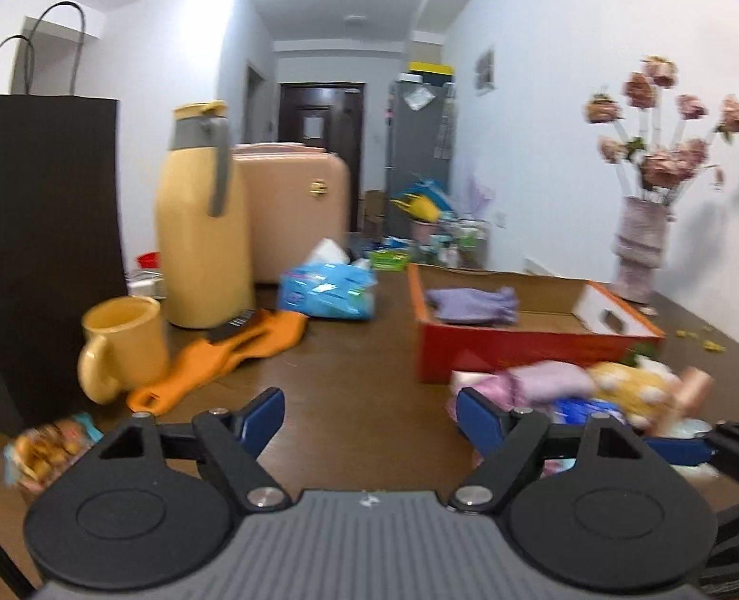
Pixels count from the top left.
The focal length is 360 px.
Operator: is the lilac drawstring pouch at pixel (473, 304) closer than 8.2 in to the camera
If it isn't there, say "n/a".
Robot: No.
